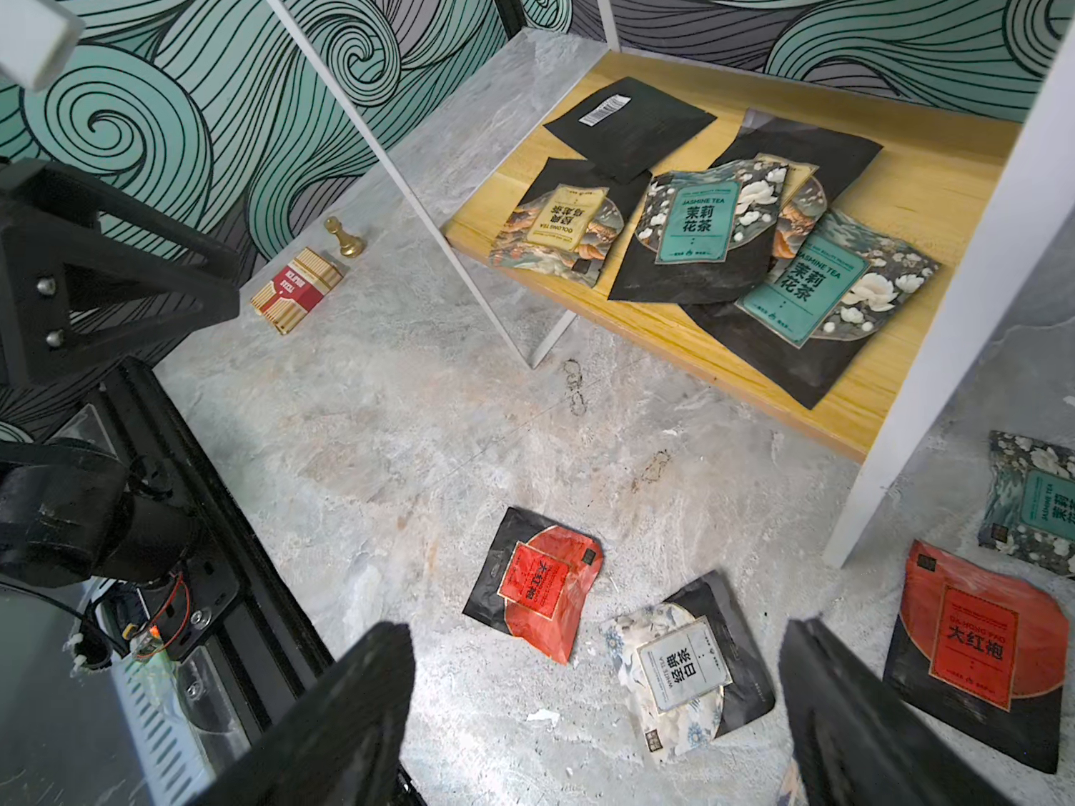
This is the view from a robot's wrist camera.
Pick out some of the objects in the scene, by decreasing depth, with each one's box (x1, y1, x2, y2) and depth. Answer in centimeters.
- red tea packet: [463, 507, 603, 665], 35.3 cm
- black packet: [545, 77, 716, 183], 30.7 cm
- black packet: [600, 570, 776, 763], 29.3 cm
- red tea packet: [884, 542, 1069, 773], 27.1 cm
- green tea packet: [634, 160, 788, 264], 25.3 cm
- wooden shelf: [445, 53, 1019, 459], 23.6 cm
- black packet: [608, 109, 882, 305], 23.5 cm
- green tea packet: [685, 209, 939, 409], 21.4 cm
- black packet: [683, 210, 939, 409], 20.6 cm

